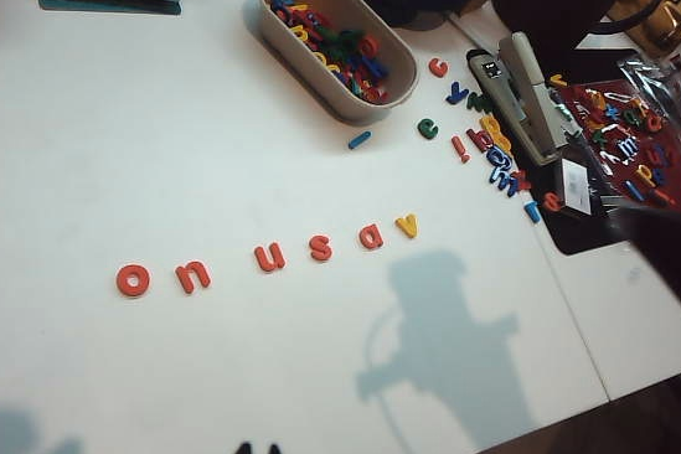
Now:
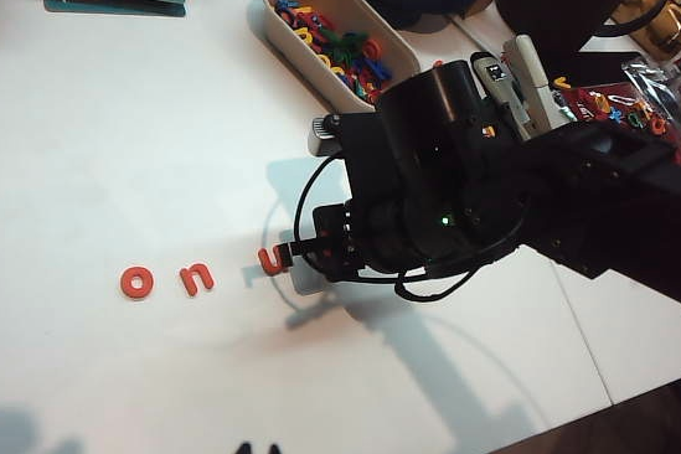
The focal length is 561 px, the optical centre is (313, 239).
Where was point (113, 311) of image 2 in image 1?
[109, 309]
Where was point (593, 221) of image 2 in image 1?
moved
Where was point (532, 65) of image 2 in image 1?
[528, 62]
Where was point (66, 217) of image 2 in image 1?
[61, 216]
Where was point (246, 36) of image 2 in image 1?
[241, 34]
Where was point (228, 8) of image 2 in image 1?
[224, 5]
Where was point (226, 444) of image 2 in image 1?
[223, 442]
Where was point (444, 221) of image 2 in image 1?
moved
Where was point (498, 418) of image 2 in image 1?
[494, 415]
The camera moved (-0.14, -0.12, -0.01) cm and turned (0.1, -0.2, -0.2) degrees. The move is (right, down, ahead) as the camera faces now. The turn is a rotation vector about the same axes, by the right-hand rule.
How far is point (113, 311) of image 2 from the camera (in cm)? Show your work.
Same point in image 1: (109, 309)
Lens distortion: small
Corrected for the turn = (109, 309) rotated by (-0.1, 0.2, 0.2) degrees = (111, 309)
Shift in x = 111 - 113 = -2 px, too small to triangulate
Depth ≈ 43.0 cm
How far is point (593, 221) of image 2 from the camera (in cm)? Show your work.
Same point in image 1: it moved, so can't triangulate
Depth ≈ 25.9 cm
